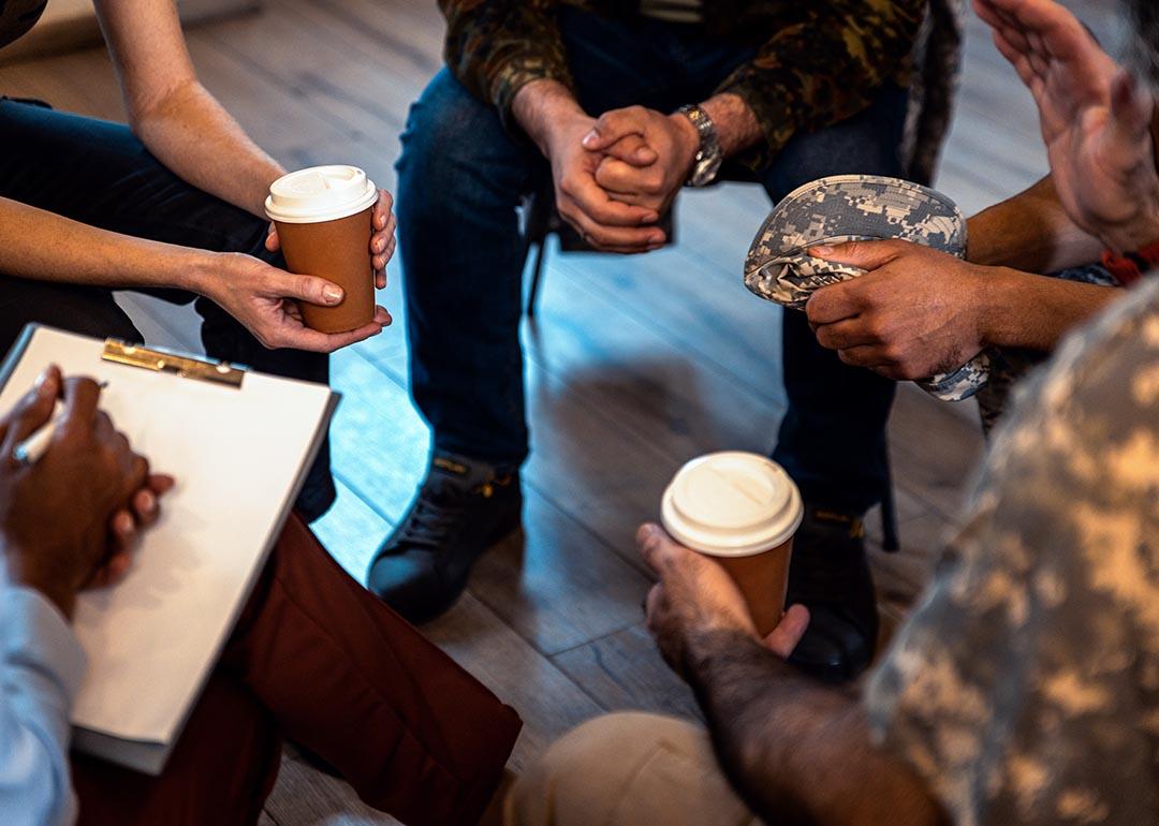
At what distance from the camera does the dark trousers at <492, 251> appear?
(a) 3.05 m
(b) 2.01 m
(c) 4.62 m
Answer: (b) 2.01 m
Is the separation between the camouflage cap and the camera under 3 m?
(a) No
(b) Yes
Answer: (b) Yes
How much distance separates the camera from the gold metal clip on clipboard?
(a) 0.79 m
(b) 1.47 m
Answer: (b) 1.47 m
Estimate the camera's range to the point at <83, 462>.
(a) 1.35 m
(b) 2.31 m
Answer: (a) 1.35 m
Give an estimate of the distance between the camouflage cap at <855, 221> and the point at <1016, 448>.
(a) 3.10 m
(b) 1.79 m
(c) 1.03 m
(d) 0.60 m
Answer: (d) 0.60 m
What's the z-distance of the point at <1016, 448> from the camera?
(a) 1.81 m
(b) 1.13 m
Answer: (b) 1.13 m
Would you say the point at <86, 515> lies more than 3.3 m from where the camera is?
(a) Yes
(b) No
Answer: (b) No
